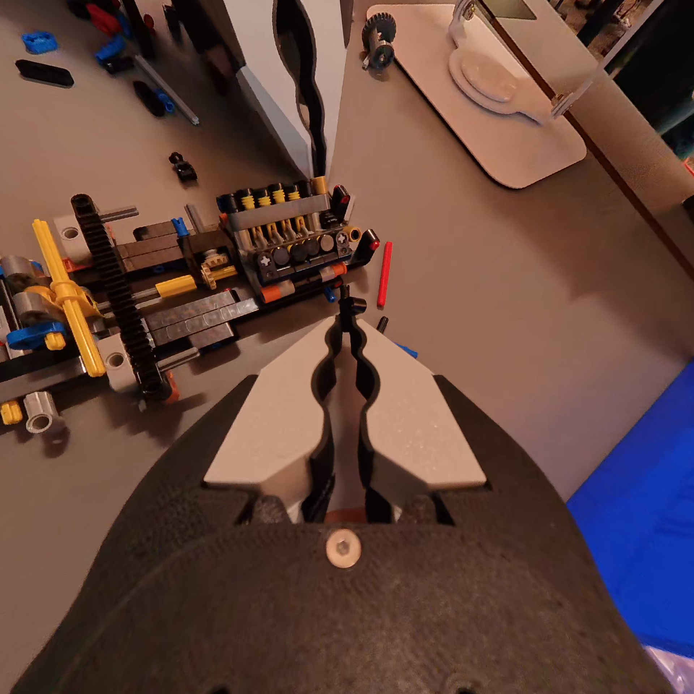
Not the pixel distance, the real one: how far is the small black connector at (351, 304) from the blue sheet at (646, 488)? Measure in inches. approx 6.8 inches
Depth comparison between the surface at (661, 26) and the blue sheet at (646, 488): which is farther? I think the surface at (661, 26).
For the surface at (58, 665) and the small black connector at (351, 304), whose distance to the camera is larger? That's the small black connector at (351, 304).
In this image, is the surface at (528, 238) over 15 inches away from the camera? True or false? False
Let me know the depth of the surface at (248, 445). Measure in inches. Its depth is about 2.8 inches.
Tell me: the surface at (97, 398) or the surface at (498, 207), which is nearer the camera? Looks like the surface at (97, 398).
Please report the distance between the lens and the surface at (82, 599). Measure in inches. The depth is 1.8 inches.
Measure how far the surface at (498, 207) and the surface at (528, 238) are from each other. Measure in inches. approx 1.4 inches
